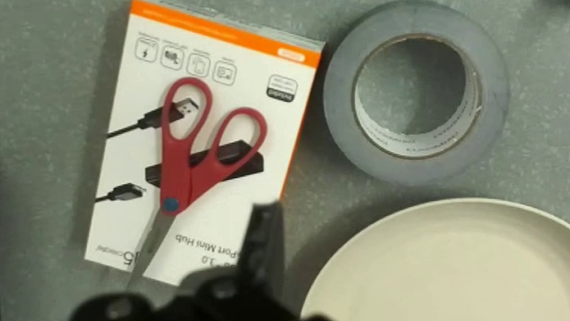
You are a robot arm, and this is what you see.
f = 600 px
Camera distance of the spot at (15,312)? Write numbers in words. Fifty-four centimetres
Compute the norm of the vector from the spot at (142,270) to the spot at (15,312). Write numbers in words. Seventeen centimetres
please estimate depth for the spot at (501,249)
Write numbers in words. Forty-five centimetres
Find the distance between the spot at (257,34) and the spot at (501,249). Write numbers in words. Twenty-four centimetres
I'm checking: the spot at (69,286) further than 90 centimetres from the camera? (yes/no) No
